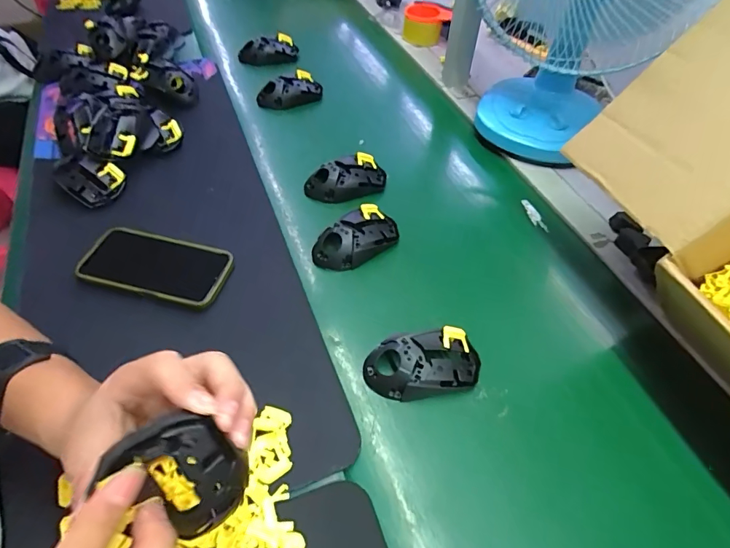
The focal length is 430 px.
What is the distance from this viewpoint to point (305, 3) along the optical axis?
114.1 centimetres

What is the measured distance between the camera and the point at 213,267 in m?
0.494

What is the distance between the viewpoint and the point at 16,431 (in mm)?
307

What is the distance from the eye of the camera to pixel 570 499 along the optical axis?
383 mm

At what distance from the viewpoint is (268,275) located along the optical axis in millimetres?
502

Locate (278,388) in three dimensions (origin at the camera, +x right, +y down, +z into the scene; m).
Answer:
(-0.083, 0.110, 0.411)

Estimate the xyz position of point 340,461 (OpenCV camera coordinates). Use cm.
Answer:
(-2.2, 16.7, 38.0)

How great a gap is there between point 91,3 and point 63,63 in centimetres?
31.9

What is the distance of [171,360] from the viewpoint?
23.2 cm

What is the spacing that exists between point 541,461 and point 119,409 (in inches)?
14.08

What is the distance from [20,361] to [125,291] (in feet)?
0.594

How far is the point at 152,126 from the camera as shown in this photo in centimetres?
62.4

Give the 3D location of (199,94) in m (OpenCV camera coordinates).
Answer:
(-0.273, -0.297, 0.707)

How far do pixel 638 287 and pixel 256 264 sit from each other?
47.4 cm

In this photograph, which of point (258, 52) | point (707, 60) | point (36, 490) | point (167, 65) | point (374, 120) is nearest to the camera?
point (36, 490)

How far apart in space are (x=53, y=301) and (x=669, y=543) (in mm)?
668

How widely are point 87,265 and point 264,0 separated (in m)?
1.130

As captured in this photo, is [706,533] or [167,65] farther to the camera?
[167,65]

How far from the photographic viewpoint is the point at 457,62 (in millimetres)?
753

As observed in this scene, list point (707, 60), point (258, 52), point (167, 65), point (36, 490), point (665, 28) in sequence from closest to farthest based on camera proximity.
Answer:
1. point (36, 490)
2. point (707, 60)
3. point (665, 28)
4. point (167, 65)
5. point (258, 52)

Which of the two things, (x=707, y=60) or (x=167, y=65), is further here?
(x=167, y=65)

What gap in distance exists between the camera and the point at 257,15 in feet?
4.096

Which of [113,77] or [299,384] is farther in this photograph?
[113,77]
